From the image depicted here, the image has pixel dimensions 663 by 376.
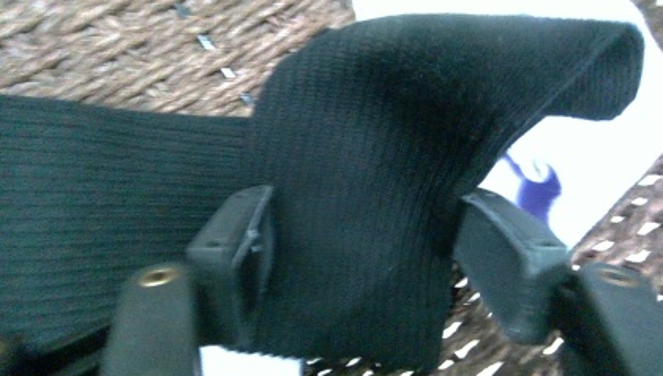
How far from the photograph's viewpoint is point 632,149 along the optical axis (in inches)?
4.50

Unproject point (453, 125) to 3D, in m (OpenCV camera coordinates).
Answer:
(0.031, -0.016, 0.086)

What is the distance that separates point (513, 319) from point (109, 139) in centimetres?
11.0

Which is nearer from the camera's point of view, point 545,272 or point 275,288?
point 545,272

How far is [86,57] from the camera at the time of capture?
11.1cm

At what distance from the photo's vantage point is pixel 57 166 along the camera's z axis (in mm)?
90

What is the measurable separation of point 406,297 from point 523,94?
61 mm

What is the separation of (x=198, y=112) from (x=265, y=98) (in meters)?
0.046

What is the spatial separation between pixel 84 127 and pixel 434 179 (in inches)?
3.75

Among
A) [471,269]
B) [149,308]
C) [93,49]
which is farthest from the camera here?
[93,49]

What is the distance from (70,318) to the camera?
3.03 inches

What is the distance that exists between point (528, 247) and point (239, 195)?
0.067 m

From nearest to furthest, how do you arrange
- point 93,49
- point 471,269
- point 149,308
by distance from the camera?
point 149,308 → point 471,269 → point 93,49

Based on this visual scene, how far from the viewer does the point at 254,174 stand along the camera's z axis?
0.302 feet

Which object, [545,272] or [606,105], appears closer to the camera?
[545,272]

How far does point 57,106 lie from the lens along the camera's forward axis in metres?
0.090

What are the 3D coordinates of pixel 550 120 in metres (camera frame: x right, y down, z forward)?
(0.061, -0.019, 0.095)

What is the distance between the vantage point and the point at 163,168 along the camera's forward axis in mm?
100

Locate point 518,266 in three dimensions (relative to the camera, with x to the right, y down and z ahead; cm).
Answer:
(3.7, 1.5, 6.7)

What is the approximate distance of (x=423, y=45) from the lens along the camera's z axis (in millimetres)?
81

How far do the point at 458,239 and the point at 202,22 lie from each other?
108 millimetres

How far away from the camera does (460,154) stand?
3.46 inches

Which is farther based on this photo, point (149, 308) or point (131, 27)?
point (131, 27)
